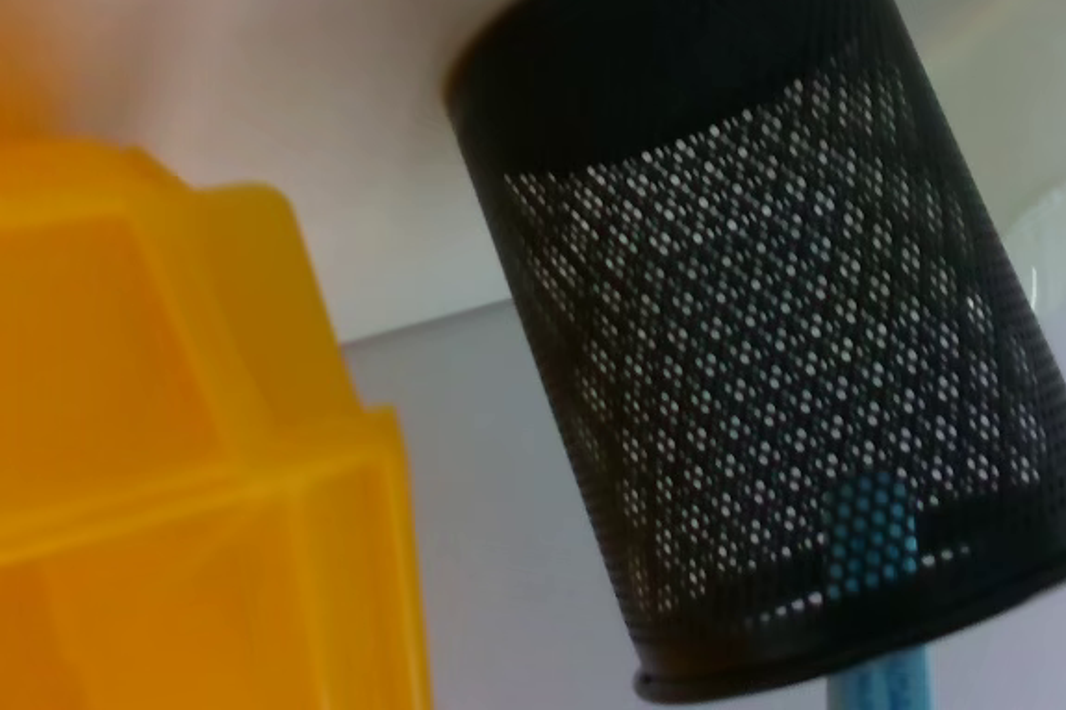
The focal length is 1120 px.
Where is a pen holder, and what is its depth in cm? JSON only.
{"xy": [779, 323], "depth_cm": 15.7}
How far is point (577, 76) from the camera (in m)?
0.168
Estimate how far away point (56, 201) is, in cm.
11.4
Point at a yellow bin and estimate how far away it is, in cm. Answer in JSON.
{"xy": [169, 434], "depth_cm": 11.1}
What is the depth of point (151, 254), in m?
0.114
